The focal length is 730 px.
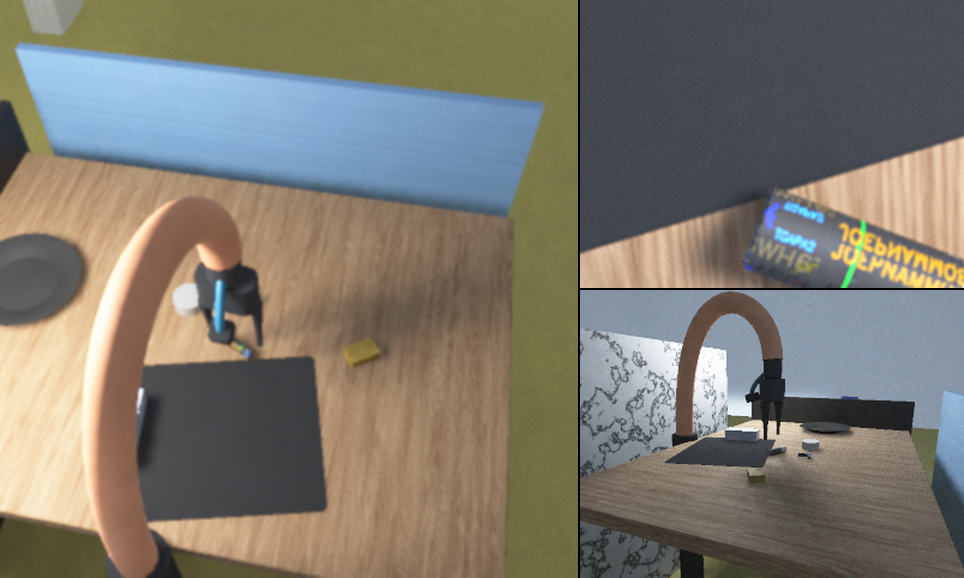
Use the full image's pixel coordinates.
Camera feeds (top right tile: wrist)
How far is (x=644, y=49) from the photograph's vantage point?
15.6 centimetres

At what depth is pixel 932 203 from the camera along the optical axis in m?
0.161

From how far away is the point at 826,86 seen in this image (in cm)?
15.5

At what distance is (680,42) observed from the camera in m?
0.155

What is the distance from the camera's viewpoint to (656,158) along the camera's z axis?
0.163 metres
